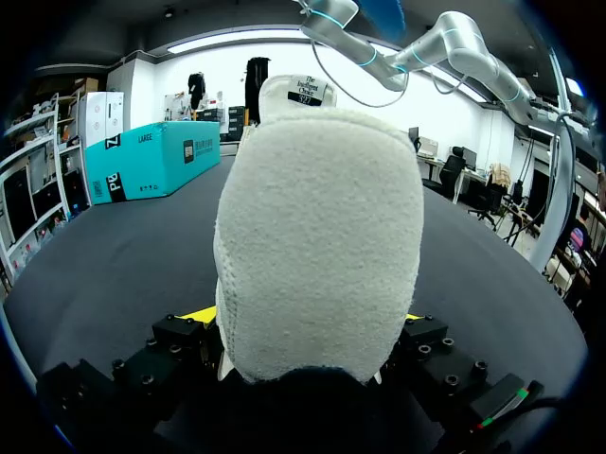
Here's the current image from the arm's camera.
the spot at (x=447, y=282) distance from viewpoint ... 16 cm.
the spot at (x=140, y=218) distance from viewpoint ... 25 cm.
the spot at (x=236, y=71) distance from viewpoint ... 226 cm.
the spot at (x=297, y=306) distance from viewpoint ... 5 cm.
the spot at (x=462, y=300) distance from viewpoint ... 14 cm.
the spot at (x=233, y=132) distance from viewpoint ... 239 cm.
